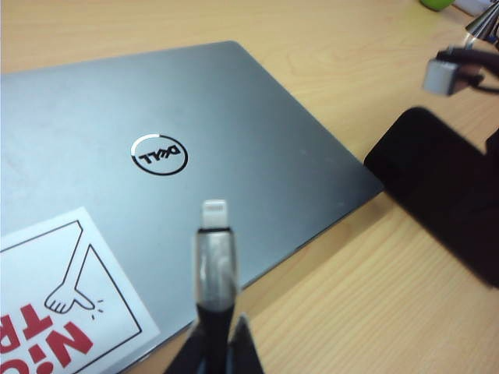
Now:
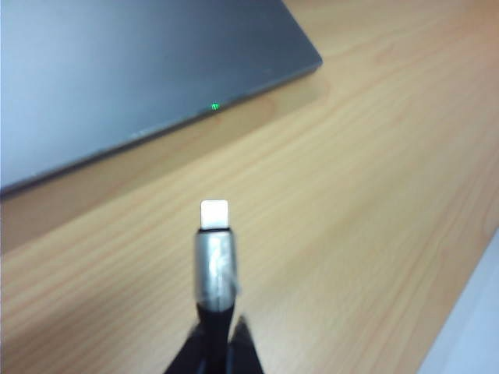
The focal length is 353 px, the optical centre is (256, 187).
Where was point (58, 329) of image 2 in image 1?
out of view
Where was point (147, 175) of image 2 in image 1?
[262, 303]
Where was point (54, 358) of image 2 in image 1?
out of view
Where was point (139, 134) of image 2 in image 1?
[257, 273]
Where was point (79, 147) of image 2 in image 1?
hidden
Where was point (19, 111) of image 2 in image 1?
[181, 270]
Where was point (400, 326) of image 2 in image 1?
out of view
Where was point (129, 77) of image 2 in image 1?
[245, 230]
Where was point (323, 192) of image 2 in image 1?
[406, 299]
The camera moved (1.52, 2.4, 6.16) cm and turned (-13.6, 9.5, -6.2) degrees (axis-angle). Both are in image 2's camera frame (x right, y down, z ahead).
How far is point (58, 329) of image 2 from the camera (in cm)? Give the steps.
Match in image 1: out of view, so can't triangulate
Estimated depth ≈ 14.1 cm
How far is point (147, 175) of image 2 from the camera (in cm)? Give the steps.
Match in image 1: (262, 303)
Lens distortion: small
Corrected for the turn = (262, 303) rotated by (13.6, -9.5, 6.2) degrees = (196, 213)
Shift in x = 196 − 147 = 49 px
Pixels from centre = 196 − 256 = -60 px
Depth = (focal length × move right − pixels from centre × move ahead) ÷ shift = (353 × 1.52 − (-60) × 6.16) ÷ 49 = (536.56 − (-369.6)) ÷ 49 = 906.16 ÷ 49 = 18.5 cm
